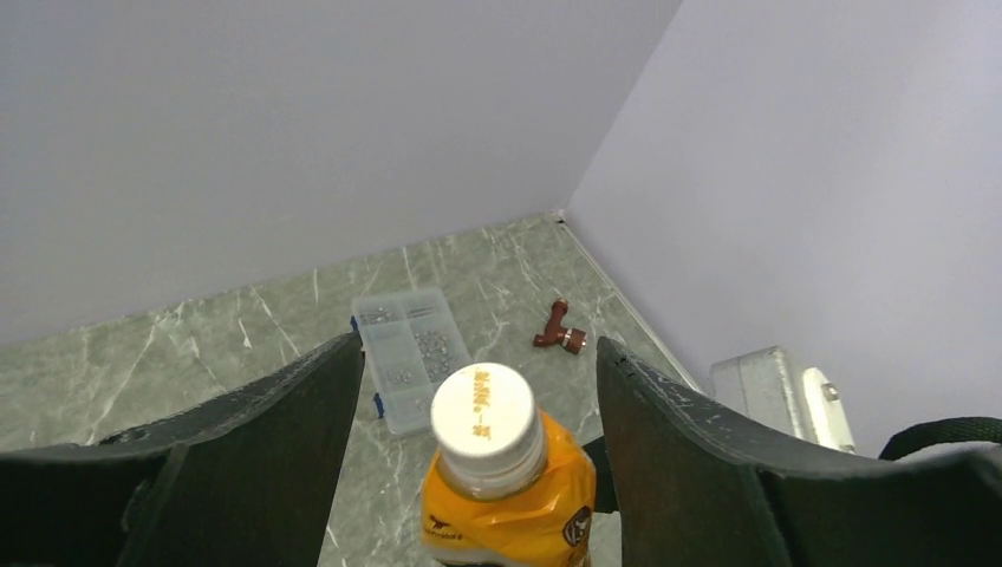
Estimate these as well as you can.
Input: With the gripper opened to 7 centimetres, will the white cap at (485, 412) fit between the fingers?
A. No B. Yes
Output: B
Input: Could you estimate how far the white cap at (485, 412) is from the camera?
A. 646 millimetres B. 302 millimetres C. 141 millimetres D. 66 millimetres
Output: C
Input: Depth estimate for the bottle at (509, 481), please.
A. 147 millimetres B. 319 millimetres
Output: A
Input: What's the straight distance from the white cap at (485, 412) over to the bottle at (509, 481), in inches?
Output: 0.9 inches.
